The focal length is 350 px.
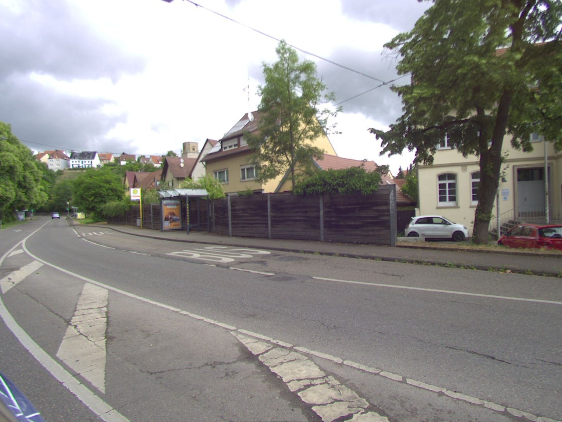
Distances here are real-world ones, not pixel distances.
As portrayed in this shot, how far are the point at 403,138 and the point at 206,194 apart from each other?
41.3 feet

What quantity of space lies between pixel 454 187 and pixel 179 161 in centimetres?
4367

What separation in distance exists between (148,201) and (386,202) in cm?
2446

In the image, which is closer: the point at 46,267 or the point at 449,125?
the point at 46,267

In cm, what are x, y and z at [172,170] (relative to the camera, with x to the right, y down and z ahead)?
(-1702, -623, 5496)

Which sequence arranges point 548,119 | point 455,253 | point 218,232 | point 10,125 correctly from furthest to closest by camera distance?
point 10,125, point 218,232, point 548,119, point 455,253

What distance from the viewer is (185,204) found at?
24.9 m

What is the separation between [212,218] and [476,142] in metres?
14.4

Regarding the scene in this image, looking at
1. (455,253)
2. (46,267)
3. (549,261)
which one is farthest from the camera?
(46,267)

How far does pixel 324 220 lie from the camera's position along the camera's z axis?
13.8 meters

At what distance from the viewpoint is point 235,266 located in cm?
1003

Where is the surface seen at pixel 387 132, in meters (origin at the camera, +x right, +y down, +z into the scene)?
(4.24, -3.03, 13.93)

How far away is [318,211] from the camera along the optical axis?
14.0 meters

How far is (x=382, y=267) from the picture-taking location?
8.90 metres

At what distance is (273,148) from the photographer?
51.0 feet

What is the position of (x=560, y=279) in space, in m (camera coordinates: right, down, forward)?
(5.45, 1.30, 6.83)

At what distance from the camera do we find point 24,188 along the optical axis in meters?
56.7

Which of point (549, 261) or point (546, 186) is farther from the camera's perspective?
point (546, 186)

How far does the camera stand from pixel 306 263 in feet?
32.4

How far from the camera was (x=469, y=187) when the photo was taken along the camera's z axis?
22.5 m

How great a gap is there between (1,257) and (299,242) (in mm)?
11418

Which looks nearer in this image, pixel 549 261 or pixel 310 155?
pixel 549 261

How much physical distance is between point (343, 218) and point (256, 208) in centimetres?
494
